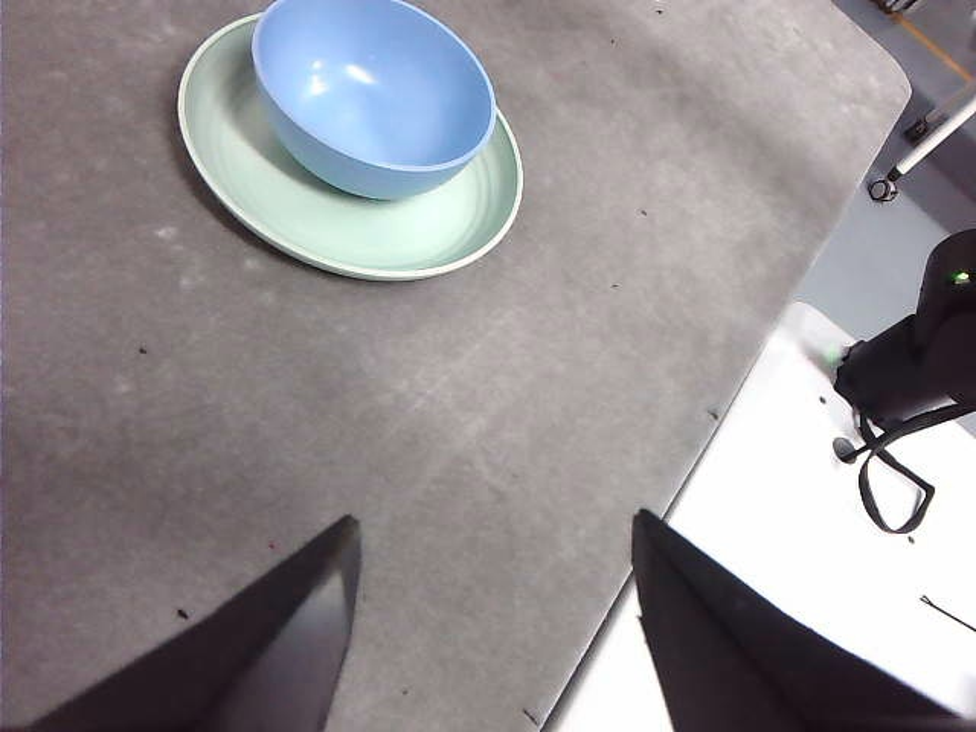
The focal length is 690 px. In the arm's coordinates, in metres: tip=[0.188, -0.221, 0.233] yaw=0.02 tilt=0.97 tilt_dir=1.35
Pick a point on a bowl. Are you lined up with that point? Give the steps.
Bowl: at (374, 96)
Going straight down, the gripper lands at: (340, 699)
Error right in the image ≈ -0.024 m, ignoring height (the point only appears right of the landing spot because of the viewpoint)
Error up in the image ≈ 0.348 m
Image right, in the arm's axes = (cos(yaw), sin(yaw)) = (cos(0.02), sin(0.02)) = (1.000, 0.020)
Image up, in the arm's axes = (-sin(yaw), cos(yaw)) = (-0.020, 1.000)
Move = error right · image right + error up · image up = -0.024 · (1.000, 0.020) + 0.348 · (-0.020, 1.000) = (-0.031, 0.348) m
Target = tip + move = (0.188, -0.221) + (-0.031, 0.348) = (0.157, 0.127) m
Distance to move = √((-0.031)² + 0.348²) = 0.349 m
Lined up (within 0.02 m)? 0.349 ≥ 0.02, so no
